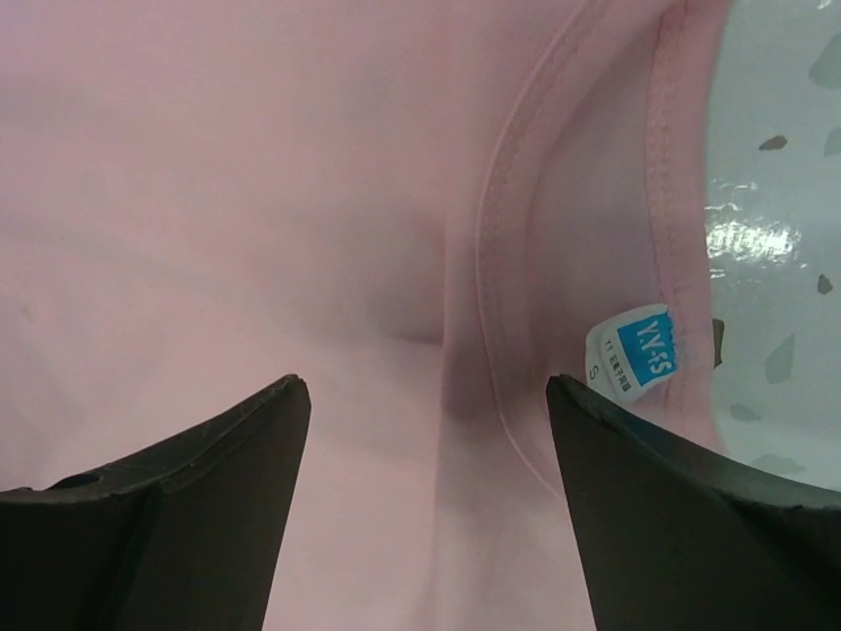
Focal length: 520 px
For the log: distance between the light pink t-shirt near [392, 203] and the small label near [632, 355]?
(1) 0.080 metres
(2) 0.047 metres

1

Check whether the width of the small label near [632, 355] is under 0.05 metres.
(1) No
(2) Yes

2

